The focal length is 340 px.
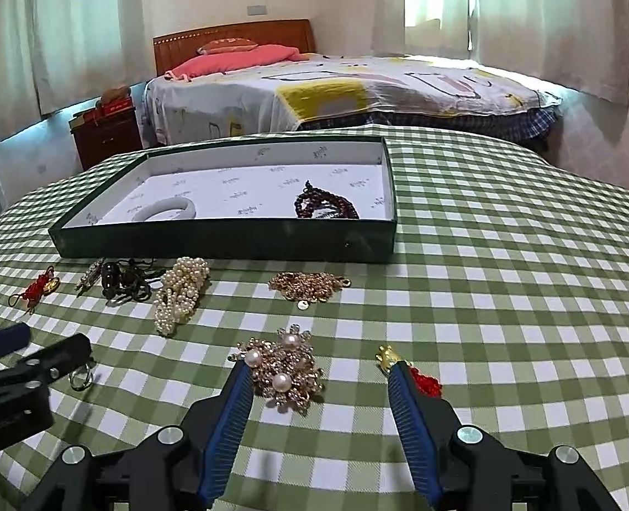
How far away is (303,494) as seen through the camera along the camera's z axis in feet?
0.376

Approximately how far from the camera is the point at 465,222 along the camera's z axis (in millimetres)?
285

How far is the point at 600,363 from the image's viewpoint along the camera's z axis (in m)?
0.146

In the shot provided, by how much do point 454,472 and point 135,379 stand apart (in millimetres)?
173

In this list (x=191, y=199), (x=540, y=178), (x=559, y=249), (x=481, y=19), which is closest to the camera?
(x=559, y=249)

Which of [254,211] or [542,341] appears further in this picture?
[254,211]

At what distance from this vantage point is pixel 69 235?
0.867 feet

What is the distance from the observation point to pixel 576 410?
0.415 ft

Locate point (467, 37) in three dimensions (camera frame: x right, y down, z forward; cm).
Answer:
(83.7, -124.4, 148.1)

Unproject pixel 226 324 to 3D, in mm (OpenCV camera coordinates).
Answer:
(-54, 41, 201)

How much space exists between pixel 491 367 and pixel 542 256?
138 mm

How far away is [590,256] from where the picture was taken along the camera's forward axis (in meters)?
0.237

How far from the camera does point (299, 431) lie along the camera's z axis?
0.141 metres

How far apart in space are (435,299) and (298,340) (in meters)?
0.096

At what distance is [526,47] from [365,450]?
1807mm

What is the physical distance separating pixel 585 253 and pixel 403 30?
2.075 meters

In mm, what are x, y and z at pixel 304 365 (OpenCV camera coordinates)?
(-5, 53, 160)

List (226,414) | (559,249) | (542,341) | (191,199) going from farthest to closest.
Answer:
(191,199) → (559,249) → (542,341) → (226,414)

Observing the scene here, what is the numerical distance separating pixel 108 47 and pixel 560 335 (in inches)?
108.46

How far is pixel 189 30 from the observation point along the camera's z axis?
6.926 feet

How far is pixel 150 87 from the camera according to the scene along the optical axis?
1.954 metres
